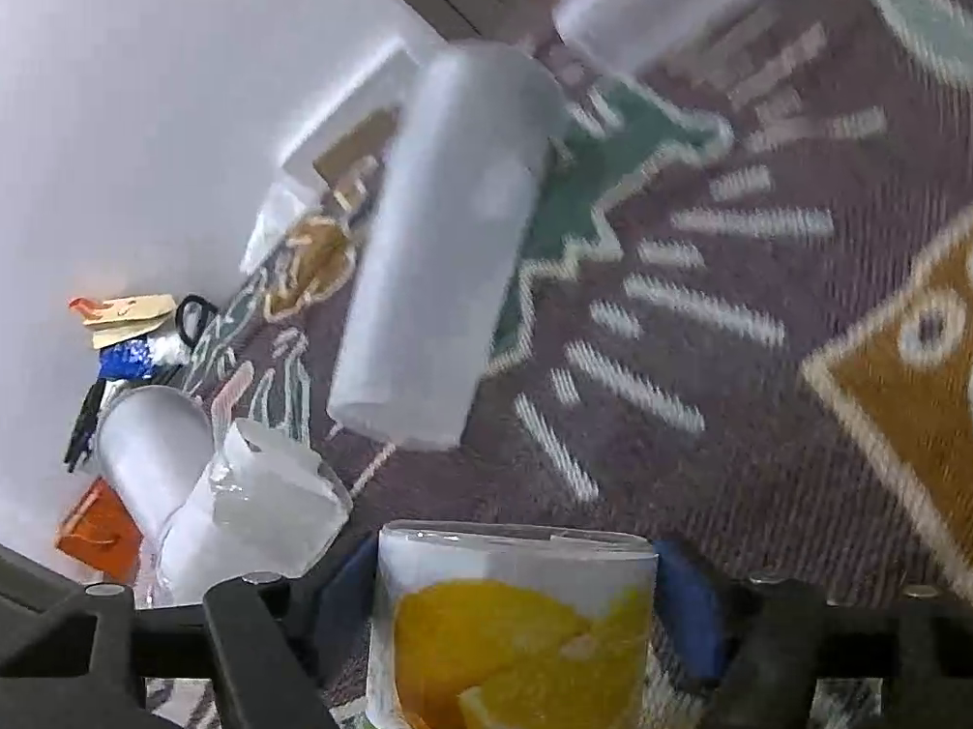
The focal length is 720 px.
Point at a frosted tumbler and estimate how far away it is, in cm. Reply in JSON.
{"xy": [485, 111], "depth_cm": 30.7}
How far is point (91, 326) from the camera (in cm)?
178.1
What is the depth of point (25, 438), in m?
2.05
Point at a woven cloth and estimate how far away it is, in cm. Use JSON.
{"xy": [898, 286], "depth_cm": 18.6}
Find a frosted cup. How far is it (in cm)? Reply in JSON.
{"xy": [511, 635], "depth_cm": 11.0}
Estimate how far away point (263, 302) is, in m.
0.55
